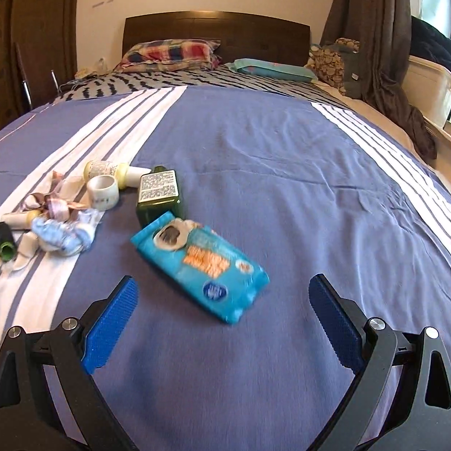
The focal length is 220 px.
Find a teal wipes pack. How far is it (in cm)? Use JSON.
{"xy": [200, 265], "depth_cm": 14.2}
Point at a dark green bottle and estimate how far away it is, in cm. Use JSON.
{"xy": [159, 193], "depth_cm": 19.3}
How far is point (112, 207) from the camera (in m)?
0.216
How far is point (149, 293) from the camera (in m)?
0.146
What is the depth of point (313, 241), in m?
0.193
